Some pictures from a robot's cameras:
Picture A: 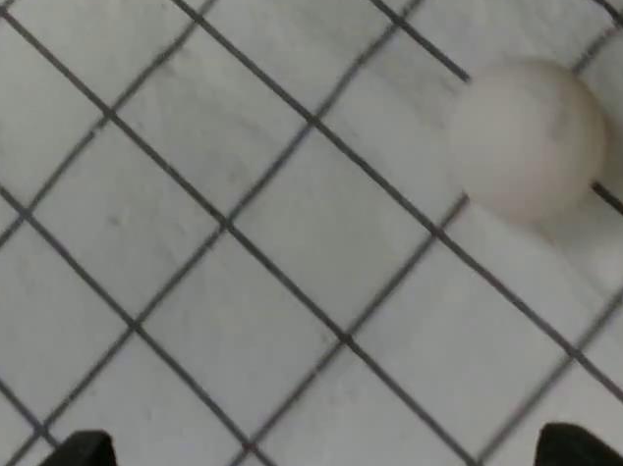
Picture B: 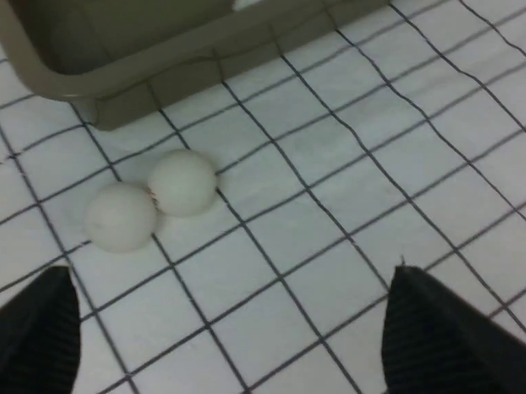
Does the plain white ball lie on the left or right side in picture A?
Right
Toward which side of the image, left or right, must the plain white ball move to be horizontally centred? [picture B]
Right
